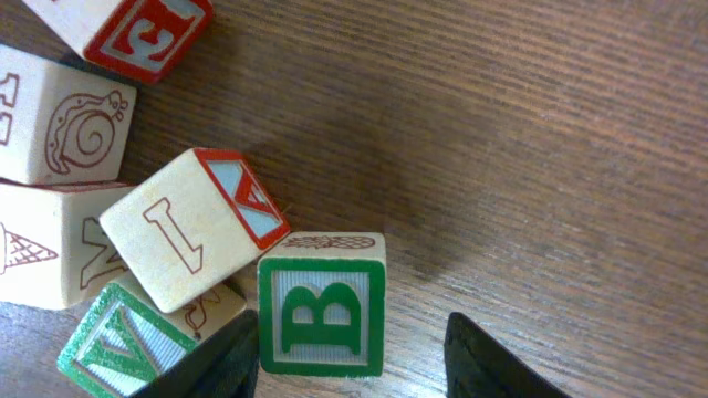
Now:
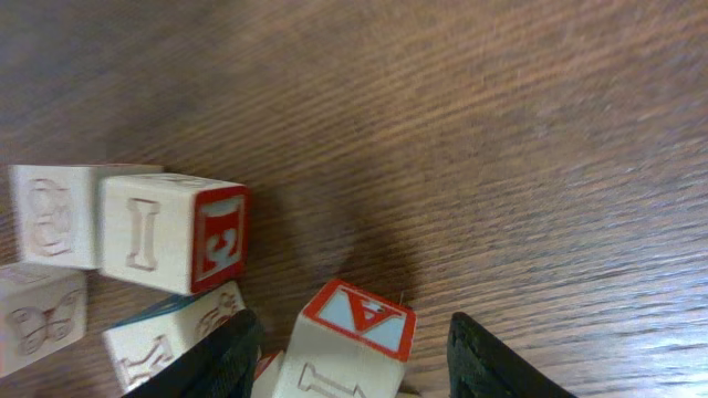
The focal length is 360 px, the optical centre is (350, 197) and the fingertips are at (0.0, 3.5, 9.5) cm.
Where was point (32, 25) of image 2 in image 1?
out of view
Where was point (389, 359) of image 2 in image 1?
[248, 240]
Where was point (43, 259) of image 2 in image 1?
out of view
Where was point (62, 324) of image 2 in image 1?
out of view
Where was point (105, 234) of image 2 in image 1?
out of view
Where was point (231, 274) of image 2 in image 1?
[139, 79]
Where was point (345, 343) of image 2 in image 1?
[217, 202]
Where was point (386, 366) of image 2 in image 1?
[241, 244]
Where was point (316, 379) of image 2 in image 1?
[166, 218]
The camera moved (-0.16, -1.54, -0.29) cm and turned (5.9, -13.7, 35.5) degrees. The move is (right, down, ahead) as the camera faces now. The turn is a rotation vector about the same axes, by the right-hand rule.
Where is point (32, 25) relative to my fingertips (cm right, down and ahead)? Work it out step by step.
In image 1: out of view, so can't triangulate
Depth ~ 14.2 cm
Right of the camera ~ -12.7 cm
Down from the camera ~ -6.9 cm
From the fingertips = (right, down, depth) - fingertips = (-12.7, -6.9, 14.2) - (0.0, 3.5, 9.5) = (-12.7, -10.4, 4.7) cm
Between the fingers? no
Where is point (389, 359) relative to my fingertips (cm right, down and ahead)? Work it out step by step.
In image 1: (248, 240)
Lens distortion: small
With the camera's turn undone = (248, 240) rotated by (-5.9, 13.7, -35.5) degrees = (385, 300)
Shift in y = 300 - 359 = -59 px
Pixels from centre = 300 - 197 = 103 px
Depth = (focal length * move down - pixels from centre * move ahead) / shift = (360 * (-1.54) - 103 * (-0.29)) / (-59) = (-554.4 - (-29.87)) / (-59) = -524.53 / (-59) = 8.9 cm
Right of the camera = (x - centre x) * depth / focal length = (389 - 350) * 8.9 / 360 = 1.0 cm
Down from the camera = (y - centre y) * depth / focal length = (359 - 197) * 8.9 / 360 = 4.0 cm
From the fingertips = (right, down, depth) - fingertips = (1.0, 4.0, 8.9) - (0.0, 3.5, 9.5) = (1.0, 0.5, -0.6) cm
Between the fingers? yes
